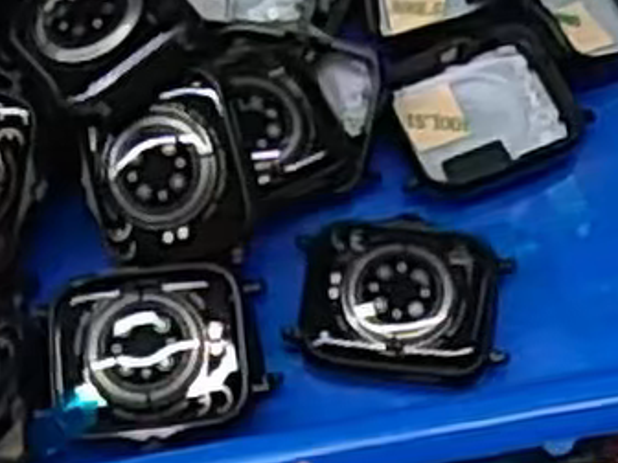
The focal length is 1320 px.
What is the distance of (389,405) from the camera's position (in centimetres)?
28.1

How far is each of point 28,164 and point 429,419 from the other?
10.0 centimetres

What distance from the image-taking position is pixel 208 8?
1.049 ft

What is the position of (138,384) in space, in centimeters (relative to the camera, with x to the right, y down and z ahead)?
(-3.4, 3.1, 26.7)

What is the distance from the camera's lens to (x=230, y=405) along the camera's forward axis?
26.9cm

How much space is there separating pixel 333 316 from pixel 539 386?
4.7cm

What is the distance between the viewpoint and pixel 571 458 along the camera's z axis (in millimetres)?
272

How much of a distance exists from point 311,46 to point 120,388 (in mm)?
92

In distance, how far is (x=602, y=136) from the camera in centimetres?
31.2

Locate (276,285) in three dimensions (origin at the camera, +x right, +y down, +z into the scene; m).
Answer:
(-0.007, 0.012, 0.291)

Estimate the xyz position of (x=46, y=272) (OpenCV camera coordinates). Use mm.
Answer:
(-57, 9, 293)

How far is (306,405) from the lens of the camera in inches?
11.02

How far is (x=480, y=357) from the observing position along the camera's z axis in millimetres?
285

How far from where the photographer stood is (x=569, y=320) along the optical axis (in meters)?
0.293

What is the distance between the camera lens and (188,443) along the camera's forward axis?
27.0cm

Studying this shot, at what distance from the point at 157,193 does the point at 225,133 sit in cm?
1.9

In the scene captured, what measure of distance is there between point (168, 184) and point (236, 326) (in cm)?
3.3

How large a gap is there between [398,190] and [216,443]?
7.5 centimetres
